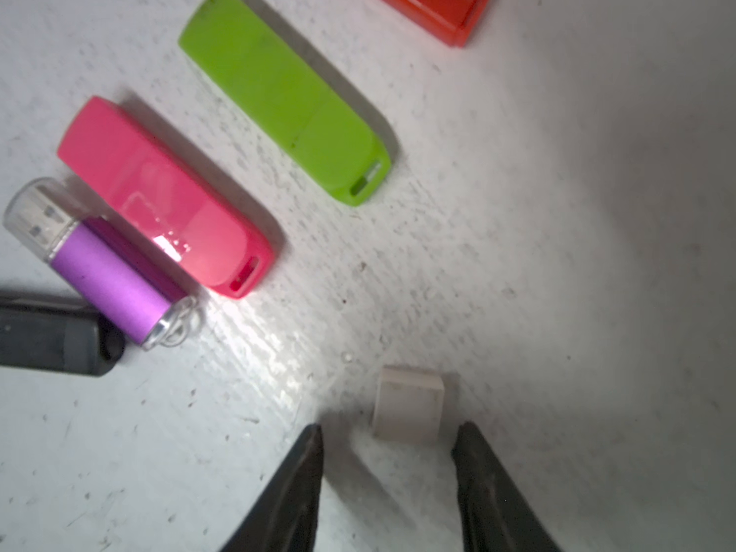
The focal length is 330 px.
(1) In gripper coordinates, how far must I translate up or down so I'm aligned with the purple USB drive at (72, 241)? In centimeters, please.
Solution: Up by 5.2 centimetres
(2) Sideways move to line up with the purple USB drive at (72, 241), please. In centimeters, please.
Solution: Left by 8.1 centimetres
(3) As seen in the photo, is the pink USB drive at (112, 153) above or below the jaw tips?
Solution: Above
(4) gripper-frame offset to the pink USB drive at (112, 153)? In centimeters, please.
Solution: Left by 6.9 centimetres, then up by 7.2 centimetres, then forward by 2.0 centimetres
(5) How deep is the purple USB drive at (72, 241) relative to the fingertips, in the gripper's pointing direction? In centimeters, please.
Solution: About 1.4 centimetres
